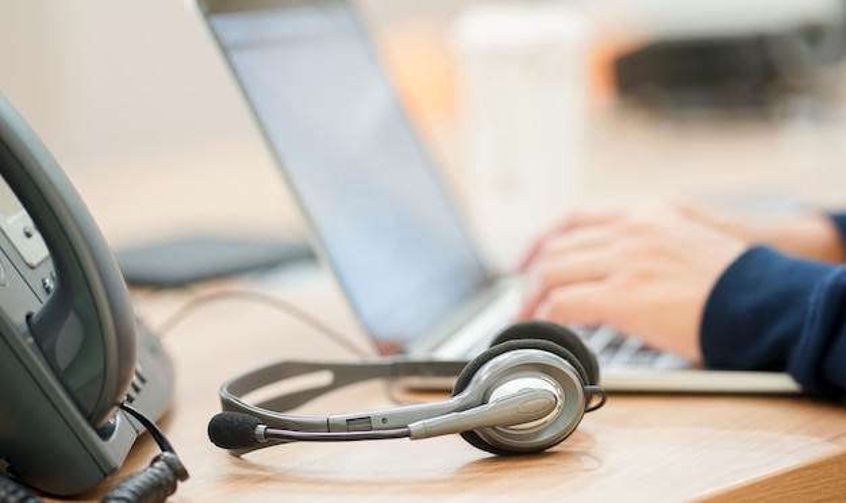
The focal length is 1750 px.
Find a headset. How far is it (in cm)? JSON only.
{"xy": [476, 410], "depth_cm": 81.9}
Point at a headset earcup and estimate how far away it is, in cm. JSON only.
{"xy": [493, 354], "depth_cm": 84.3}
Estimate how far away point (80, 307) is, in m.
0.78
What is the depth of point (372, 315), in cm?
100.4
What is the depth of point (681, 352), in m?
0.96
